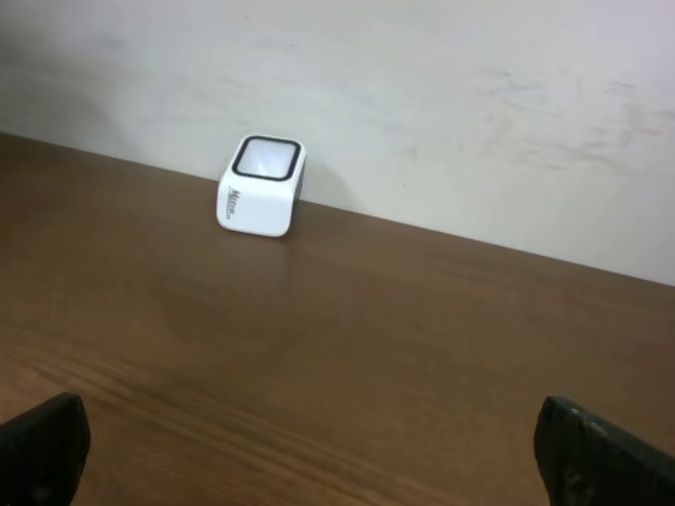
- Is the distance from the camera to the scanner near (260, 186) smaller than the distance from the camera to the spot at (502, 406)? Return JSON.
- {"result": false}
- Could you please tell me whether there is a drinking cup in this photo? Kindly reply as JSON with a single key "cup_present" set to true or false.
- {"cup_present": false}
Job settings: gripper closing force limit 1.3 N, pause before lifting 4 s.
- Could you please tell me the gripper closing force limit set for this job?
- 1.3 N
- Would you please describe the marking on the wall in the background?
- Faint grey smudges and scuffs
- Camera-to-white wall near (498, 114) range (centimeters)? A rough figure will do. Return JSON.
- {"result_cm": 56}
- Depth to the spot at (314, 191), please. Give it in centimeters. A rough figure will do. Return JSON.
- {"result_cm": 66}
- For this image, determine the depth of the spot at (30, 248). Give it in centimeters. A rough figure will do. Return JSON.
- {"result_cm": 45}
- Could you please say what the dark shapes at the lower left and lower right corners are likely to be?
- They appear to be the fingers of the gripper.
